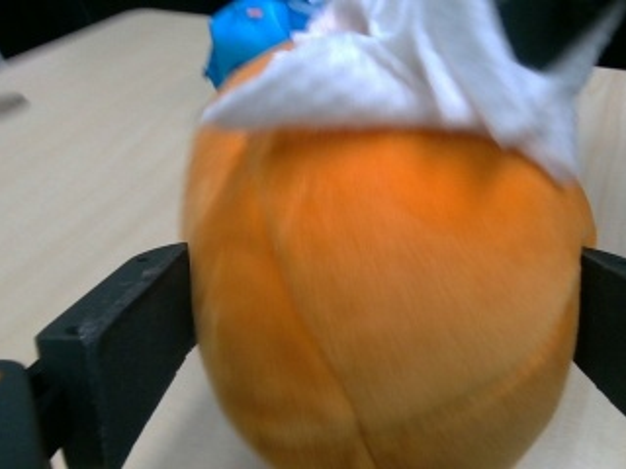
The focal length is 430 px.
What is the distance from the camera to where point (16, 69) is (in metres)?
0.439

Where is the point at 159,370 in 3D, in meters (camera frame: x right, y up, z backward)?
(-0.027, -0.024, -0.076)

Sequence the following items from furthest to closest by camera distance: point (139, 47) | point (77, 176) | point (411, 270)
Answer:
1. point (139, 47)
2. point (77, 176)
3. point (411, 270)

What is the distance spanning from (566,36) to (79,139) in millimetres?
336

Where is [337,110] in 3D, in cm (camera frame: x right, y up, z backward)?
(0.5, 2.3, -8.0)

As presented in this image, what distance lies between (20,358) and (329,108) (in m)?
0.191

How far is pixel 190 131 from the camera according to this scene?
321 mm

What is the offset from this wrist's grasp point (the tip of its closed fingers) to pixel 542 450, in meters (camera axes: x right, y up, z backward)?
(0.065, -0.069, -0.032)

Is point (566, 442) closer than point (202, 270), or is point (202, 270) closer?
point (202, 270)

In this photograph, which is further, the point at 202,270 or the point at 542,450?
the point at 542,450

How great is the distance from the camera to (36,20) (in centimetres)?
156.7

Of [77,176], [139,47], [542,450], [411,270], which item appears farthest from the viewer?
[139,47]

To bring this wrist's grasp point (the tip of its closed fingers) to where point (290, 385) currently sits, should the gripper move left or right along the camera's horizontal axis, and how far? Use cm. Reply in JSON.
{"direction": "left", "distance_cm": 2.0}

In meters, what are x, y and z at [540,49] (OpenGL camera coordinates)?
(0.042, 0.034, -0.076)

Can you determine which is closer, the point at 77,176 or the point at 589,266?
the point at 589,266

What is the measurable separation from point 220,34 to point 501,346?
11.12 inches

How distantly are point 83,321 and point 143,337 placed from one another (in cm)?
1.1

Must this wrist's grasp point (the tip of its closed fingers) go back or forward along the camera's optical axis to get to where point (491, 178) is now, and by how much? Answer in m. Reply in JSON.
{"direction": "back", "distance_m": 0.032}

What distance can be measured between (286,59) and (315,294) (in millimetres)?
44

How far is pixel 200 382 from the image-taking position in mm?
178

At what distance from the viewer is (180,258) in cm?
8.5

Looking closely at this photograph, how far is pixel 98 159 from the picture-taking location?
30.5cm

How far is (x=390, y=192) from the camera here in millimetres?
78

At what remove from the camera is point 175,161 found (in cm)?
29.4

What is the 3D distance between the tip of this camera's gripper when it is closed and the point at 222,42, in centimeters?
23.8

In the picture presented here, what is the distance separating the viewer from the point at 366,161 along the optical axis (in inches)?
3.13
